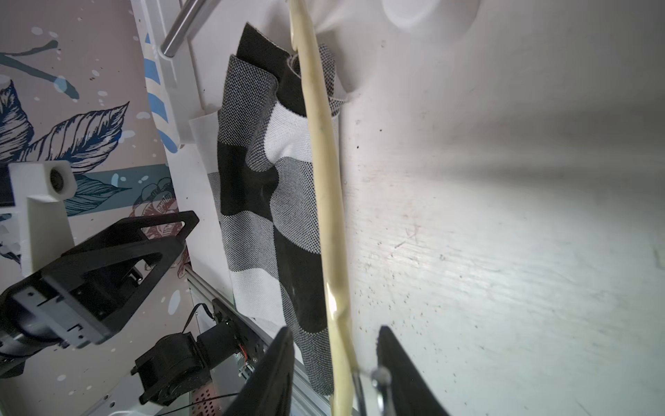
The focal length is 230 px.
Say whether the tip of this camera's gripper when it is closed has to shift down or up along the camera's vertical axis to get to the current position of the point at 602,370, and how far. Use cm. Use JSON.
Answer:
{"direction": "down", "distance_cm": 2.8}

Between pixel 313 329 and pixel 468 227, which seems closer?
pixel 468 227

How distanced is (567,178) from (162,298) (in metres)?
0.84

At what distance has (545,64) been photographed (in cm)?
10.9

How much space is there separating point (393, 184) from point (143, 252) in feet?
0.69

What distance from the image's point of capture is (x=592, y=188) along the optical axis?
108 mm

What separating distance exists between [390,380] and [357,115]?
0.16 meters

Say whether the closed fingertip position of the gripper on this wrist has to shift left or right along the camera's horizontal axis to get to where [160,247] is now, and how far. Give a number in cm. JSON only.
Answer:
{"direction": "left", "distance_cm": 15.0}

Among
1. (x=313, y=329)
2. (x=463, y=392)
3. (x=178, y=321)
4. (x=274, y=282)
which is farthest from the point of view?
(x=178, y=321)

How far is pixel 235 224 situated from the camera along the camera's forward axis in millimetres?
296

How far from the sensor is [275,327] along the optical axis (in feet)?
1.17

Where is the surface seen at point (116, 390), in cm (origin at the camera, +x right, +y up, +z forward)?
(-33.3, -26.3, 35.7)

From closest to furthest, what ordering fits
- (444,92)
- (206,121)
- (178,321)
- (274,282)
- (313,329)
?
1. (444,92)
2. (313,329)
3. (274,282)
4. (206,121)
5. (178,321)

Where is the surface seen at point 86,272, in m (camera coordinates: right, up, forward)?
(-0.185, -0.046, 0.174)

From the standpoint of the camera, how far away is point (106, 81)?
0.52 m

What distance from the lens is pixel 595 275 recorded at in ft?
0.37

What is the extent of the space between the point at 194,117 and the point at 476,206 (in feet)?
1.28

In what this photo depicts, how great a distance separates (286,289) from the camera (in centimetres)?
26.3

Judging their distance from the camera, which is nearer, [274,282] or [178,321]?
[274,282]

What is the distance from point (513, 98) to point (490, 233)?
0.07m

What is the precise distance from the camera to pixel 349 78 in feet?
0.58

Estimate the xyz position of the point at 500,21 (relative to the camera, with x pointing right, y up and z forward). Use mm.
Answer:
(83, 85, 115)

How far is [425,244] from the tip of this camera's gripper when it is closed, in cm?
10.0

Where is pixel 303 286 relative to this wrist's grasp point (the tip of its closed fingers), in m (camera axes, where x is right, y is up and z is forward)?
(-0.028, -0.018, 0.118)

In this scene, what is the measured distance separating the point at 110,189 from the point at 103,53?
0.28 m

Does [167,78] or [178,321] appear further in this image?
[178,321]

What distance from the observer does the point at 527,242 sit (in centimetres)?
12.8
